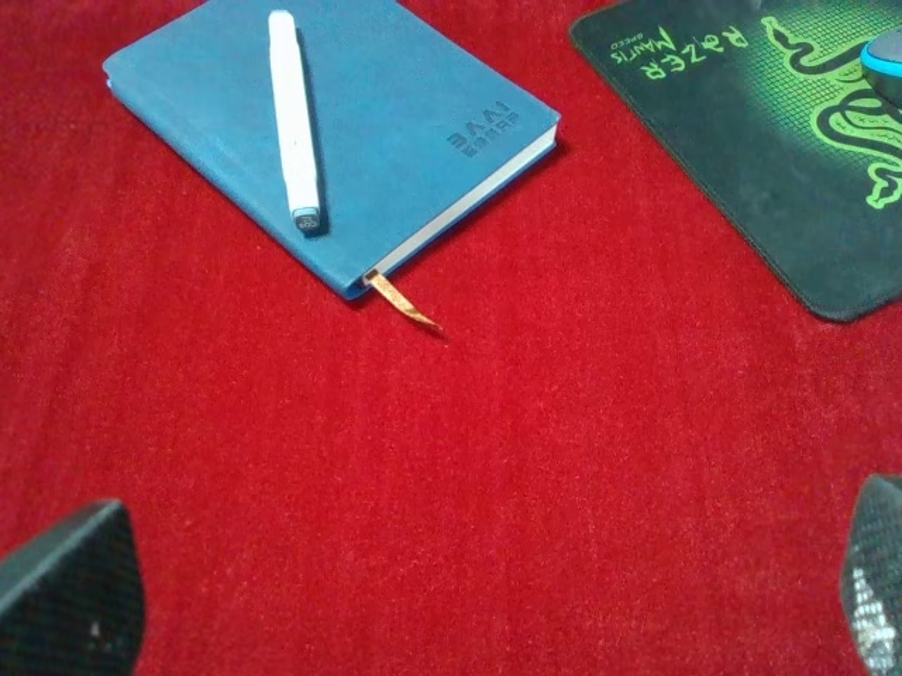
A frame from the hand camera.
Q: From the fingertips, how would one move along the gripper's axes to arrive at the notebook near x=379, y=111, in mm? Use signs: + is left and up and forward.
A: (+43, +10, +367)
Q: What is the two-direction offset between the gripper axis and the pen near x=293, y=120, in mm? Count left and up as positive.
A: (+86, +8)
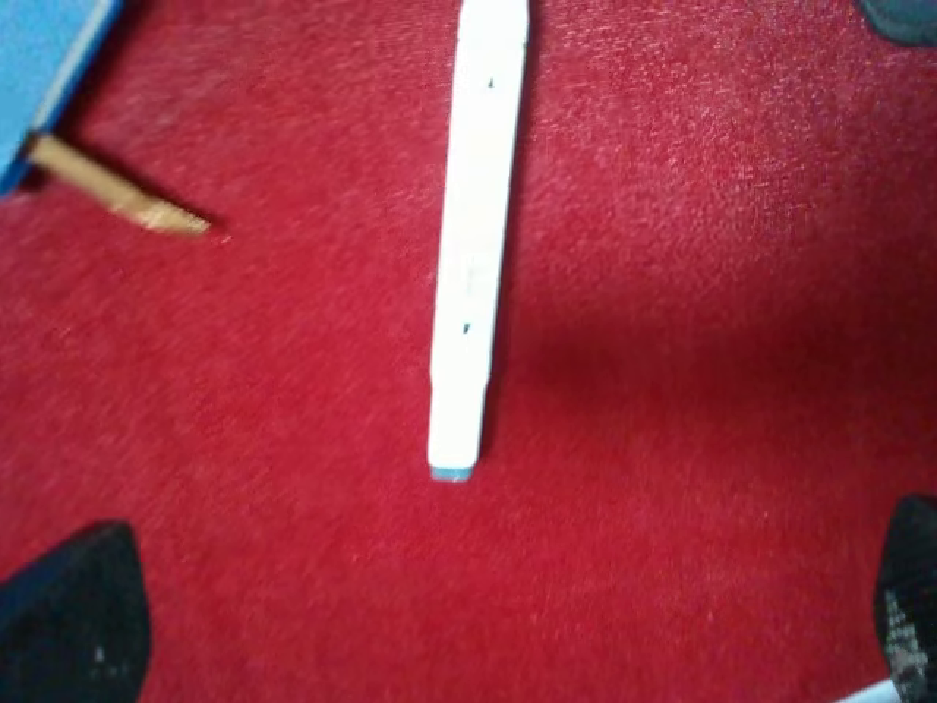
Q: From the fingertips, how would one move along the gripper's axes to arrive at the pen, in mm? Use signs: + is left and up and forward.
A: (+4, +14, +122)
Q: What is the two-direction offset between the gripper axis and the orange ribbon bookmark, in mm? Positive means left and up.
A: (+89, +26)
